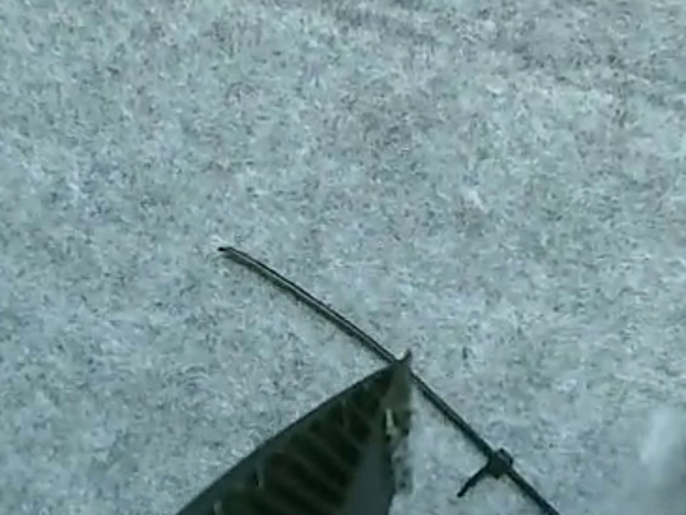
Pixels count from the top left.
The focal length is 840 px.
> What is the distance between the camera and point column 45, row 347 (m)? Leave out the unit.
0.205
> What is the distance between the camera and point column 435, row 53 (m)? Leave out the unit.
0.166
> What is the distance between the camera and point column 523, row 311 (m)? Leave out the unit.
0.170
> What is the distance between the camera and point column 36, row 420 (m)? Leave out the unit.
0.209
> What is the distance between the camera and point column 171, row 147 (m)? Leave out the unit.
0.186
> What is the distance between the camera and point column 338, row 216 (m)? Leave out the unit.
0.178
